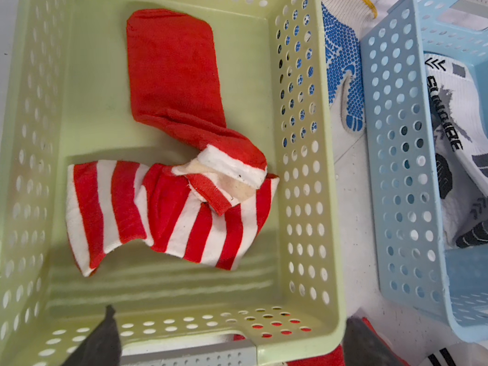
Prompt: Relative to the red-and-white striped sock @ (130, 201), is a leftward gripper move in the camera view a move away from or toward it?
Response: toward

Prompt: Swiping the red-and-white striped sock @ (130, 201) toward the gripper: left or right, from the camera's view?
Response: right

